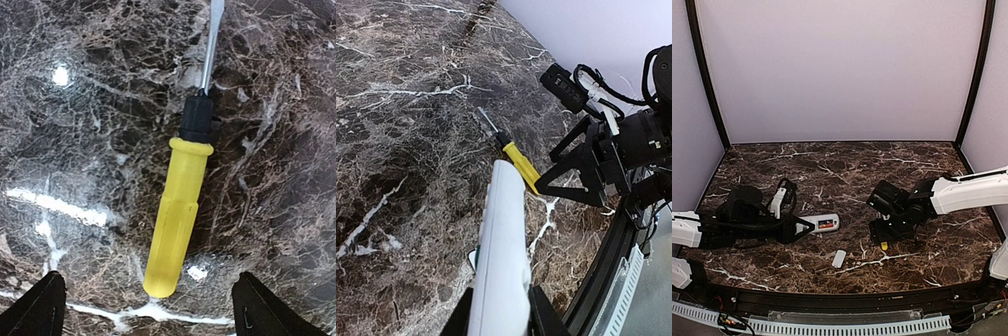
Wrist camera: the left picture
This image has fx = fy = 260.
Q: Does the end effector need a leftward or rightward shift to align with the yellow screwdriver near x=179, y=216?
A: right
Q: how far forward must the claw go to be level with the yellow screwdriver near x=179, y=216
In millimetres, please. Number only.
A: 23
